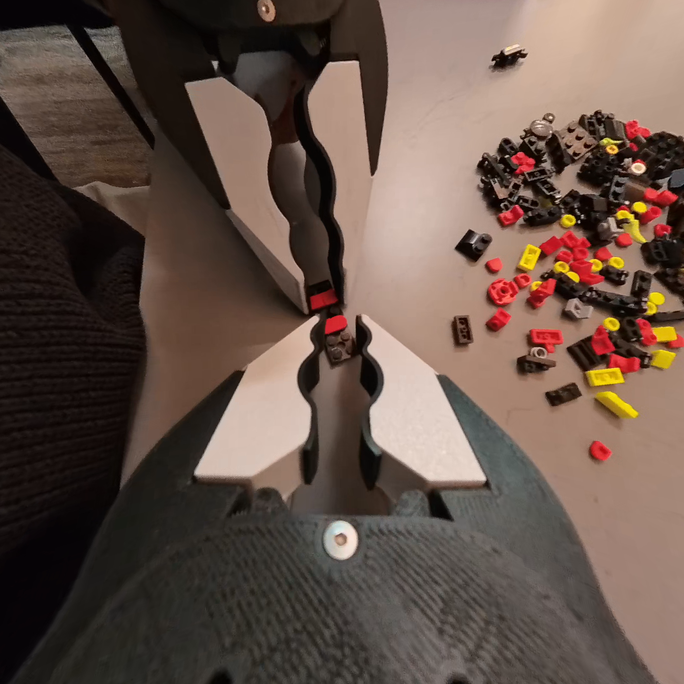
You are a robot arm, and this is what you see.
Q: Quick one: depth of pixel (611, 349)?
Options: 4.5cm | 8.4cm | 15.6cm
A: 15.6cm
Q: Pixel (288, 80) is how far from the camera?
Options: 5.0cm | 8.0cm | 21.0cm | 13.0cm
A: 13.0cm
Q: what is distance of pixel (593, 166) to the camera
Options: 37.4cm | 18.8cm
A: 18.8cm
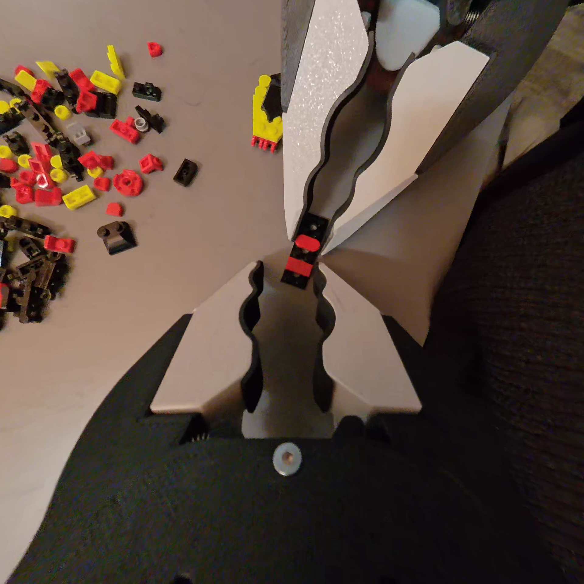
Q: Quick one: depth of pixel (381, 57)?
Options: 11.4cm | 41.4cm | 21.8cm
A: 11.4cm
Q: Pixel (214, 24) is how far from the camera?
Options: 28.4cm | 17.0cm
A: 17.0cm
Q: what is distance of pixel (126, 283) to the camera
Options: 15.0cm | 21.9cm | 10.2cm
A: 15.0cm
